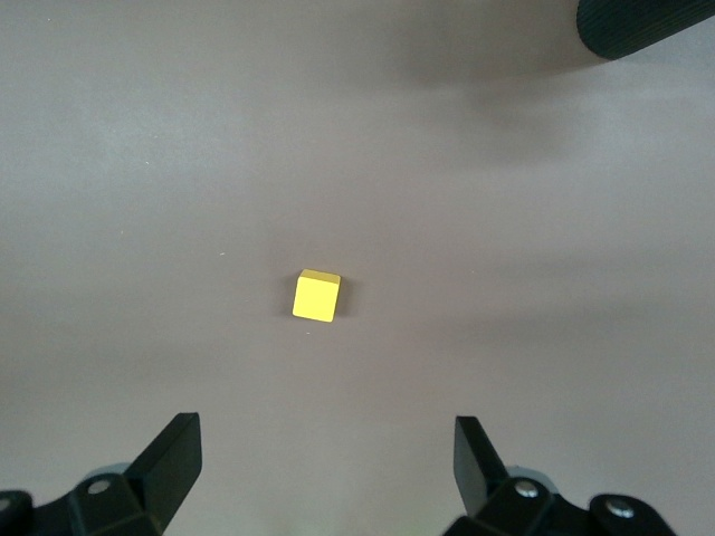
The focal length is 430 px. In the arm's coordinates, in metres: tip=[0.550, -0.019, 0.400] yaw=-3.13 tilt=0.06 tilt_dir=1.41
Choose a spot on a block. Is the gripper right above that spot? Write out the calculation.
Block: pixel (316, 296)
Going straight down, the gripper lands at: (352, 261)
Error right in the picture ≈ -0.042 m
Error up in the picture ≈ -0.036 m
Picture right, in the arm's axes = (cos(yaw), sin(yaw)) = (cos(-3.13), sin(-3.13)) = (-1.000, -0.012)
Picture up, in the arm's axes = (-sin(yaw), cos(yaw)) = (0.012, -1.000)
Move = error right × picture right + error up × picture up = -0.042 × (-1.000, -0.012) + (-0.036) × (0.012, -1.000) = (0.042, 0.037) m
New position = tip + move = (0.550, -0.019) + (0.042, 0.037) = (0.592, 0.018) m
Length of the move = √(0.042² + 0.037²) = 0.056 m
Lined up (within 0.02 m)? 0.056 ≥ 0.02, so no
